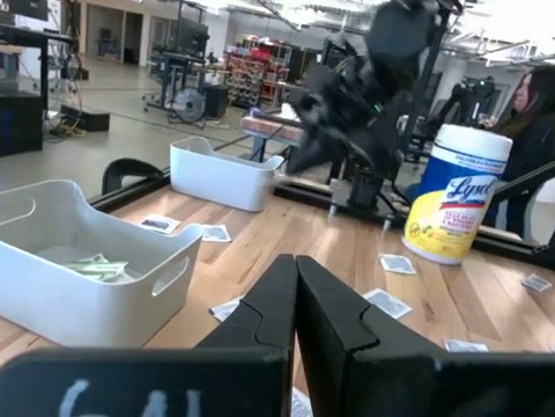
Q1. do i go right to grab the white bin at column 22, row 224? Answer in JSON.
A1. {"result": false}

Q2. How far in front of the tool tip does the white bin at column 22, row 224 sit along the approach axis, ignoring sideways offset in inches? Answer in JSON.
A2. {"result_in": 10.3}

